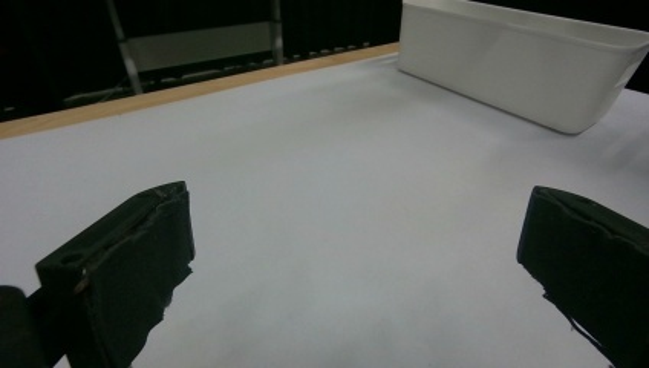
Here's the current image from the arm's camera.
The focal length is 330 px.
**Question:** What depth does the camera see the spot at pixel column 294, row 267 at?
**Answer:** ~21.3 cm

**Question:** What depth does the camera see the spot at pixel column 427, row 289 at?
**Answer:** ~20.4 cm

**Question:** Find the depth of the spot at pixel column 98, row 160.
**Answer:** ~29.8 cm

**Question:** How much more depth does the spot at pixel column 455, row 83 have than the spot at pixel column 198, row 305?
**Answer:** ~24.6 cm

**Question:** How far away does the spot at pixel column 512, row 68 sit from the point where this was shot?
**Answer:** ~37.1 cm

